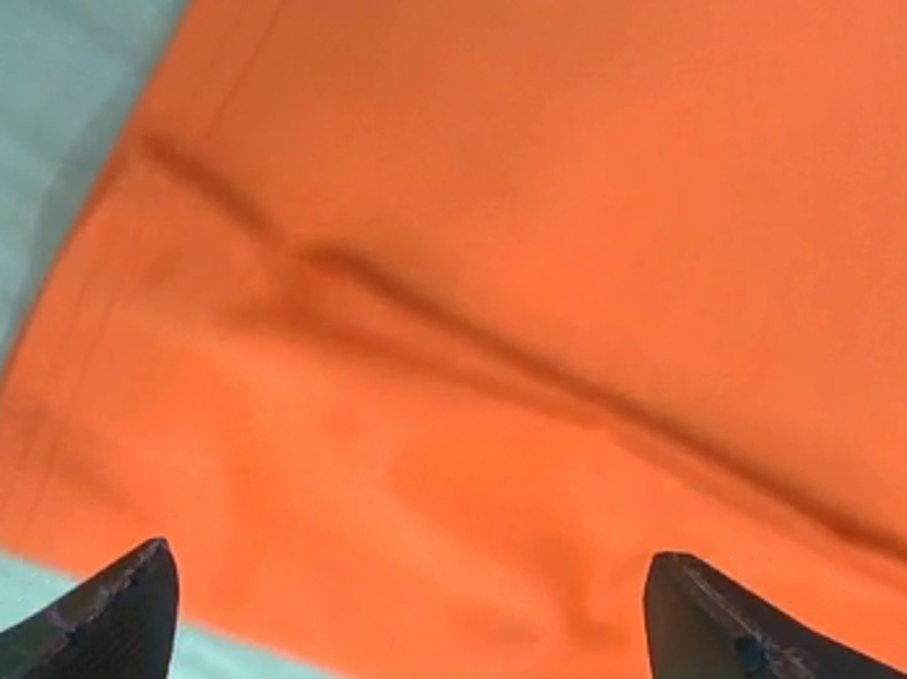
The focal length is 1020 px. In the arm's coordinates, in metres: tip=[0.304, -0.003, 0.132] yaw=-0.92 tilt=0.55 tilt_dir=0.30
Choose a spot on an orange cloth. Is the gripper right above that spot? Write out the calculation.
Orange cloth: at (765, 193)
Spot straight below the gripper: (325, 344)
Gap right in the picture ~ 0.117 m
Gap up in the picture ~ 0.034 m
Picture right, in the arm's axes = (cos(yaw), sin(yaw)) = (cos(-0.92), sin(-0.92)) = (0.606, -0.796)
Picture up, in the arm's axes = (-sin(yaw), cos(yaw)) = (0.796, 0.606)
Move = gap right * picture right + gap up * picture up = 0.117 * (0.606, -0.796) + 0.034 * (0.796, 0.606) = (0.098, -0.073) m
Goal = tip + move = (0.304, -0.003) + (0.098, -0.073) = (0.402, -0.076) m
Distance to move = sqrt(0.098**2 + (-0.073)**2) = 0.122 m
Lined up (within 0.02 m)? 0.122 >= 0.02, so no
